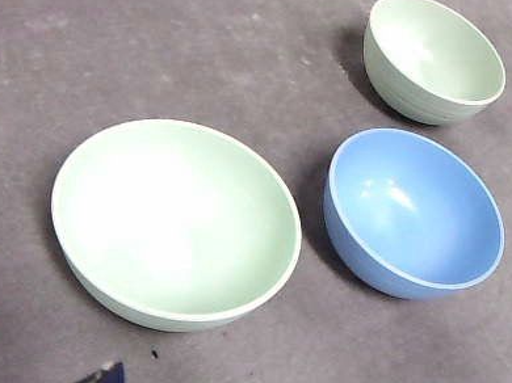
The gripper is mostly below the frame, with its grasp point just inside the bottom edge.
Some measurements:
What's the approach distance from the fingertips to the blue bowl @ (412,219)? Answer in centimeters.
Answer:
about 33.2 cm
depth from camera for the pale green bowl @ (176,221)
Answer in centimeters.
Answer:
about 38.3 cm
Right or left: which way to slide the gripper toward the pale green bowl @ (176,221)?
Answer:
left
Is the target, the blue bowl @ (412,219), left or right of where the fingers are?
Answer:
right
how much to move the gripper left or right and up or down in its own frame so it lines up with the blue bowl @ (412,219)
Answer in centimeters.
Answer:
6.7 cm right, then 6.1 cm down
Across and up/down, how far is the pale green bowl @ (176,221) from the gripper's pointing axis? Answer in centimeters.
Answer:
9.7 cm left, then 3.8 cm down
